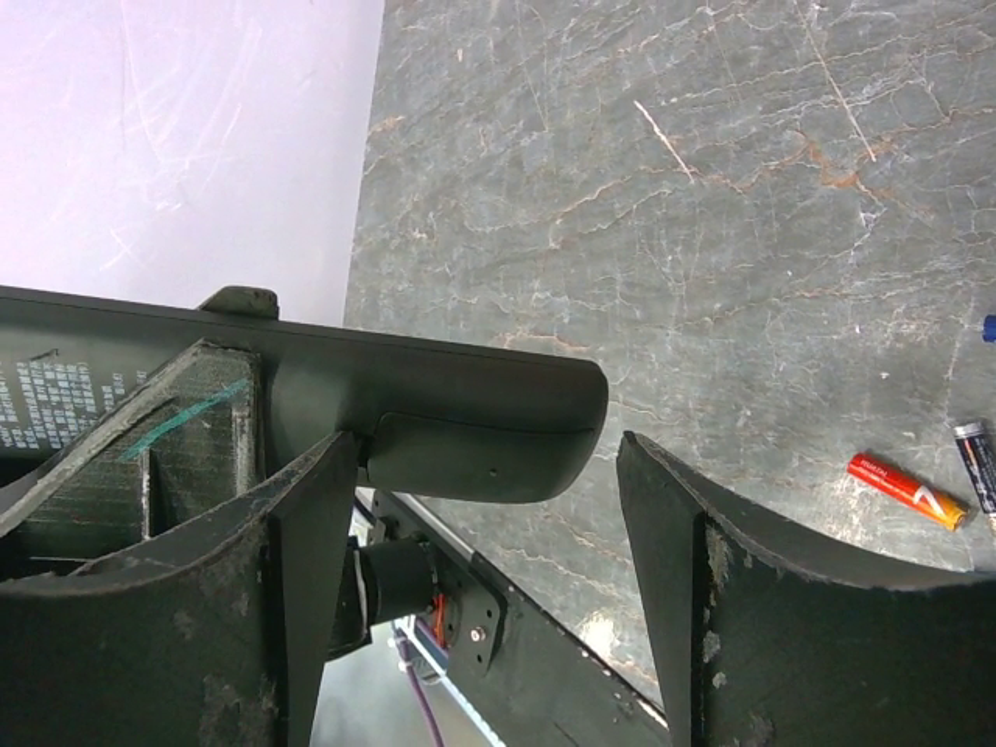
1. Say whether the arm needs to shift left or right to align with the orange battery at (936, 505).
right
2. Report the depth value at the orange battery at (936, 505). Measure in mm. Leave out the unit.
234
